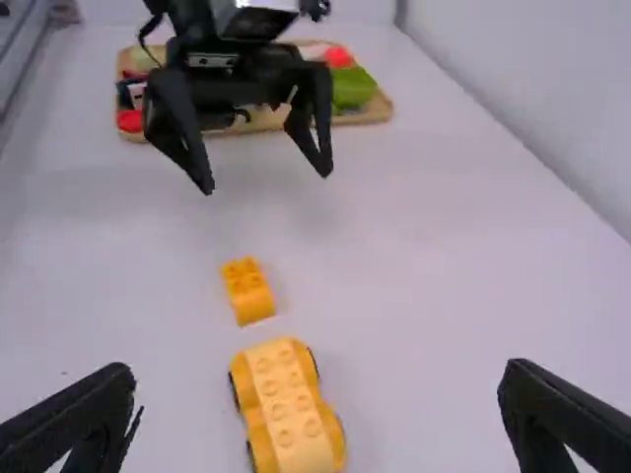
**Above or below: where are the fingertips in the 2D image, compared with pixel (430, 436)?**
Above.

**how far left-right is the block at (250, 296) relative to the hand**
Left 5.5 cm.

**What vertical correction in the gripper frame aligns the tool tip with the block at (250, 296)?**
Down 10.4 cm.

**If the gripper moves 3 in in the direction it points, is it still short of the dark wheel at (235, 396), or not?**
Yes.

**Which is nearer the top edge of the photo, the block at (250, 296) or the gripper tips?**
The block at (250, 296).

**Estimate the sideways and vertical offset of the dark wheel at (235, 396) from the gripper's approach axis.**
Left 5.7 cm and down 13.7 cm.

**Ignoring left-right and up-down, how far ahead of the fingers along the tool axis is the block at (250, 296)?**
19.2 cm.

